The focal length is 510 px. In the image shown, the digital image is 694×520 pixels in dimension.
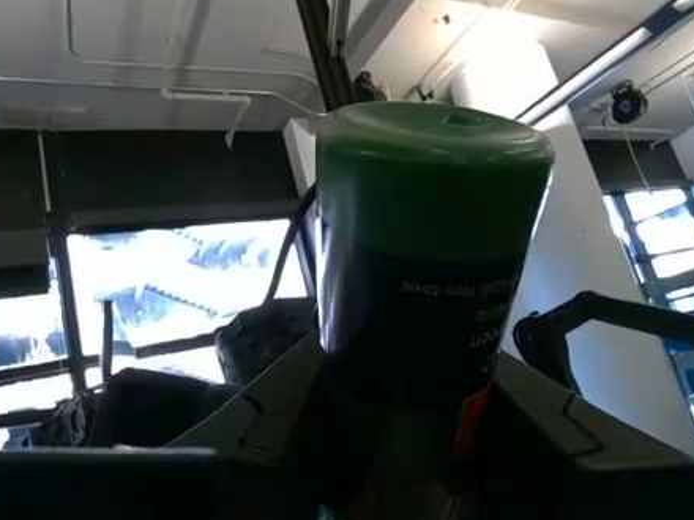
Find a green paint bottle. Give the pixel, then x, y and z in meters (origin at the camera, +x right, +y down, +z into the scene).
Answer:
(423,274), at (0.010, 0.002, 0.066)

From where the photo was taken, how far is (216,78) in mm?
3022

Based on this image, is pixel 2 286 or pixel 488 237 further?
pixel 2 286

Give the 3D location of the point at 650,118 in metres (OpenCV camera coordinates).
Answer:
(2.673, -1.245, 4.507)

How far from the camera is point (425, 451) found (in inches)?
2.99

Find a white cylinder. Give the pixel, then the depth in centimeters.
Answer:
[573,259], 319.4 centimeters

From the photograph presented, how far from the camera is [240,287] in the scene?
3324 millimetres

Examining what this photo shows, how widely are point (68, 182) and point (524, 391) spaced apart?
3.398 meters

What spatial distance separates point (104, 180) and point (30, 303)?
83.3cm

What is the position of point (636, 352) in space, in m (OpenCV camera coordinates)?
(1.689, 0.539, 2.981)

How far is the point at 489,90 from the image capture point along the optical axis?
331.0 cm

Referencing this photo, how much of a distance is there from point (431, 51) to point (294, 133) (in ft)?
3.470

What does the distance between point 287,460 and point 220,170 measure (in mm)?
3520

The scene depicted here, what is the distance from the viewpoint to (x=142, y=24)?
2524 millimetres

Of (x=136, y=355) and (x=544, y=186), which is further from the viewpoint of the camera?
(x=136, y=355)

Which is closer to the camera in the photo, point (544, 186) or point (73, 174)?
point (544, 186)

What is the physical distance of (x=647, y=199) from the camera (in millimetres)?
4525

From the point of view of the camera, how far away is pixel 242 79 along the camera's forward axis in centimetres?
308.9

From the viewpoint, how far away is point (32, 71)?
260.5cm
